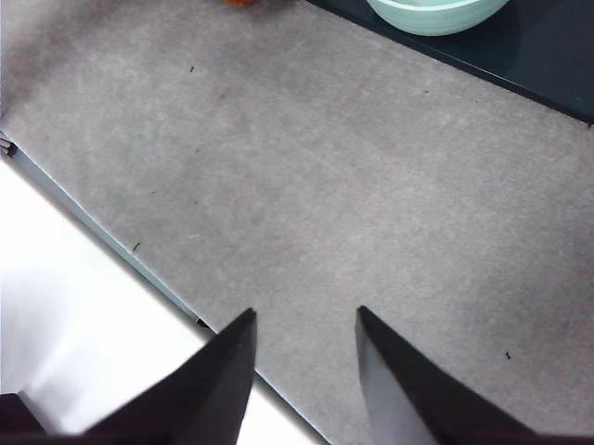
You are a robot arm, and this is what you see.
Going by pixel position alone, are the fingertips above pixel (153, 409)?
yes
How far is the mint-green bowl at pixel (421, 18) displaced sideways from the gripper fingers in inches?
2.7 inches right
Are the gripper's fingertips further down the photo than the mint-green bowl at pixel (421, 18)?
yes
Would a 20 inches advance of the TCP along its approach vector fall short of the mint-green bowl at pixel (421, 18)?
no
